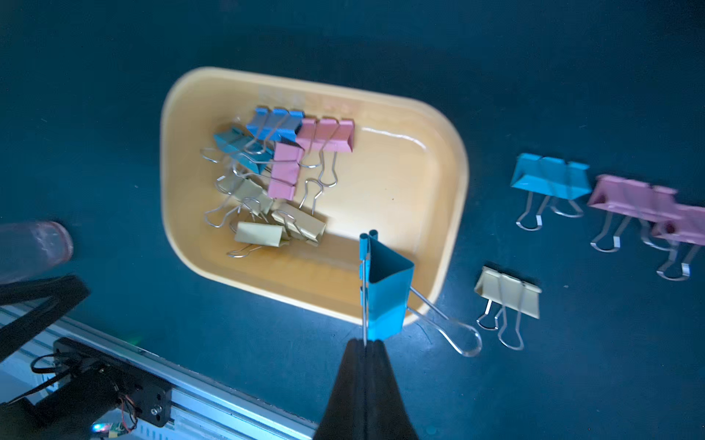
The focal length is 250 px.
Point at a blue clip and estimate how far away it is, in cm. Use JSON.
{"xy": [280, 120], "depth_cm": 24.0}
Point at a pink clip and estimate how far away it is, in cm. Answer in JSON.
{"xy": [331, 132], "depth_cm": 23.5}
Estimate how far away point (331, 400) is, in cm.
6.5
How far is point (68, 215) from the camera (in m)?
0.343
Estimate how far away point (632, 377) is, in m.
0.234
